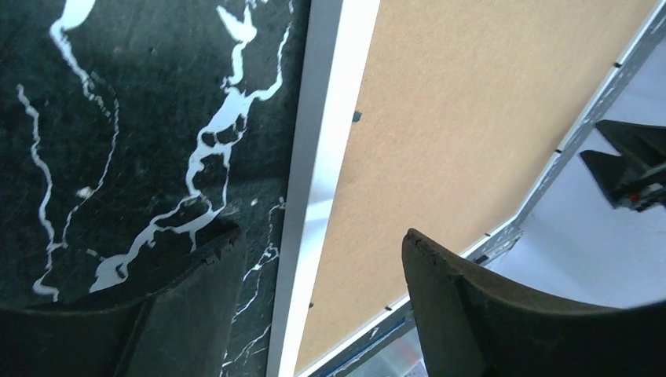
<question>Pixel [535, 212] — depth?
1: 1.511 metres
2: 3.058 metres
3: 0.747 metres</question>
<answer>3</answer>
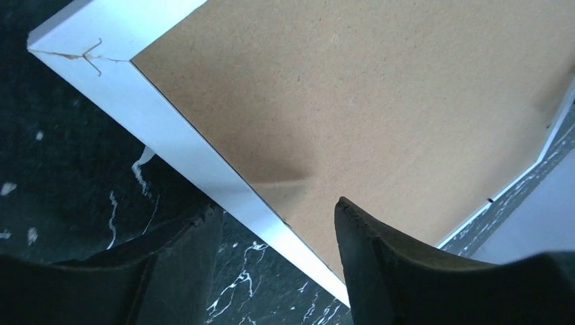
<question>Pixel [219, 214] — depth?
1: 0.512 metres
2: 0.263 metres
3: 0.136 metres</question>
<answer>3</answer>
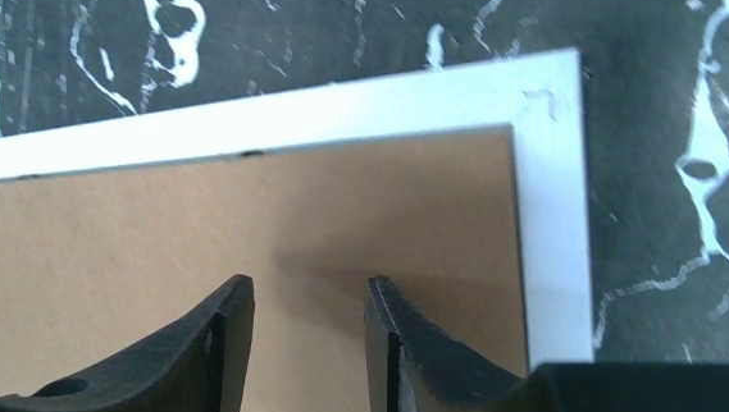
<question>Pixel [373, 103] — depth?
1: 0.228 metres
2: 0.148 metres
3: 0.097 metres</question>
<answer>2</answer>
